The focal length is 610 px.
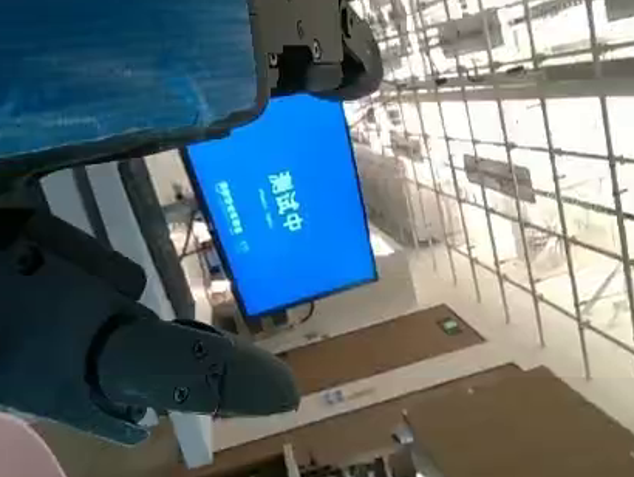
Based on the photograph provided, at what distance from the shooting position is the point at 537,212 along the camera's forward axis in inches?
167.16

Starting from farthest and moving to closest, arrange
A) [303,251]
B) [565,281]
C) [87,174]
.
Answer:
1. [565,281]
2. [303,251]
3. [87,174]

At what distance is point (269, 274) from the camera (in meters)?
1.401

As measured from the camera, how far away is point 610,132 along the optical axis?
3.378 meters

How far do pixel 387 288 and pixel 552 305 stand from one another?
124.5 cm

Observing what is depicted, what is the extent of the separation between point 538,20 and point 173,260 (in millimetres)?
3225

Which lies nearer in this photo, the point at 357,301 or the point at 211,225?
the point at 211,225

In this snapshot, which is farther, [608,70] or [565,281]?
[565,281]

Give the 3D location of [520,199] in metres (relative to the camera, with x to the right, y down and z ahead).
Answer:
(1.388, -0.272, 4.276)

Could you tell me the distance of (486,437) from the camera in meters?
3.112

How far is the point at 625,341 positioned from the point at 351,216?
291.2 cm

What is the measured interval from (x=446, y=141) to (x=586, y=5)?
1773 millimetres

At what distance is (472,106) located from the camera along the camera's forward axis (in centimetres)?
460.9

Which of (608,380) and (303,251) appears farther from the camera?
(608,380)

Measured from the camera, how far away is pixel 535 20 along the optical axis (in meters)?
3.729

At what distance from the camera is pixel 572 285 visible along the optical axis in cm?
400.9

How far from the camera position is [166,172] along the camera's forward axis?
1.453 meters

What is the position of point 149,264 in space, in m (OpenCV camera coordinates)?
(-0.317, 0.048, 1.127)

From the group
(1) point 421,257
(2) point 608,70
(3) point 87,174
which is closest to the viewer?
(3) point 87,174

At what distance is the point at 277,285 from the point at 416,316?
11.190 ft

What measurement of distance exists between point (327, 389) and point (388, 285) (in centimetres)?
123.1

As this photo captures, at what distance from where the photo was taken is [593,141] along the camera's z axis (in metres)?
3.561

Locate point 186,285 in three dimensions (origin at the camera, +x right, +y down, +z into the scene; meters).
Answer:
(-0.294, 0.106, 1.347)
